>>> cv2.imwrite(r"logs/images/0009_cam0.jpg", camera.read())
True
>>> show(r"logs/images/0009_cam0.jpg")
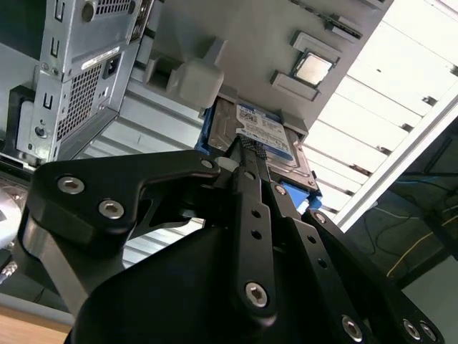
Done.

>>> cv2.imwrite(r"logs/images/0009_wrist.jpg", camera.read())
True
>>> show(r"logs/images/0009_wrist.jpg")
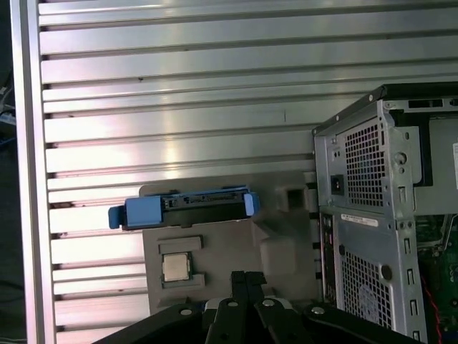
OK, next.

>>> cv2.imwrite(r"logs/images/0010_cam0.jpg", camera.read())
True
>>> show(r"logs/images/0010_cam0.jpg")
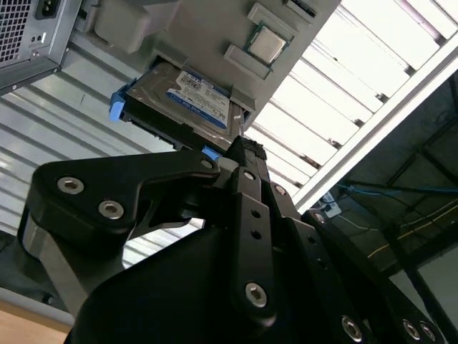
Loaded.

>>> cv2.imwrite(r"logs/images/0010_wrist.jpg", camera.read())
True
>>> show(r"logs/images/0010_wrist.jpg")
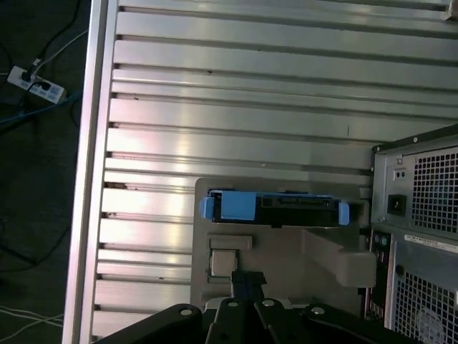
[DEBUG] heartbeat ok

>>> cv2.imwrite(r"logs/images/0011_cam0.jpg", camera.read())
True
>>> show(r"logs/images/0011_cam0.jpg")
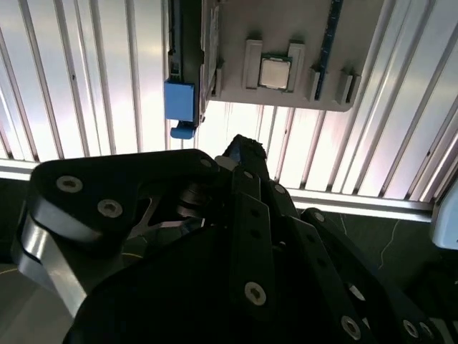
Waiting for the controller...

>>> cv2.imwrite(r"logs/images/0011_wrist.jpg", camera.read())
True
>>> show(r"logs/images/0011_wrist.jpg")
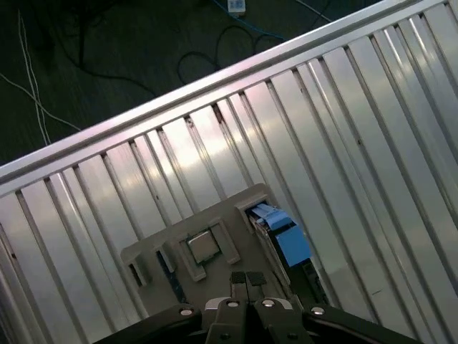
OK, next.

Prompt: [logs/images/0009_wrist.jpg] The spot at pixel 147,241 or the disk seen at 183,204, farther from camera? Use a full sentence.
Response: Measured from the camera, the farther of the spot at pixel 147,241 and the disk seen at 183,204 is the spot at pixel 147,241.

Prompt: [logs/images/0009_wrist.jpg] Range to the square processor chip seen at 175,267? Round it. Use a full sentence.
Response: Seen from the camera, the square processor chip seen at 175,267 lies at a depth of 0.36 m.

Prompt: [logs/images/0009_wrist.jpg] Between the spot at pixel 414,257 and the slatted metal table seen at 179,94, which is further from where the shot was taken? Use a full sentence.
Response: Comparing the slatted metal table seen at 179,94 with the spot at pixel 414,257, the object at greater depth is the slatted metal table seen at 179,94.

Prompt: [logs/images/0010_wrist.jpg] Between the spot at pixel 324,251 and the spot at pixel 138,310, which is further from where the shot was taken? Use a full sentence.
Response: Comparing the spot at pixel 138,310 with the spot at pixel 324,251, the object at greater depth is the spot at pixel 138,310.

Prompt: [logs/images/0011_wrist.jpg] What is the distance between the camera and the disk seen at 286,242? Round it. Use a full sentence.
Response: The disk seen at 286,242 has a depth from the camera of 0.22 m.

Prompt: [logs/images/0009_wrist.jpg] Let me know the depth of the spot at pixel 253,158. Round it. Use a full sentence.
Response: From the lens, the spot at pixel 253,158 is about 0.38 m away.

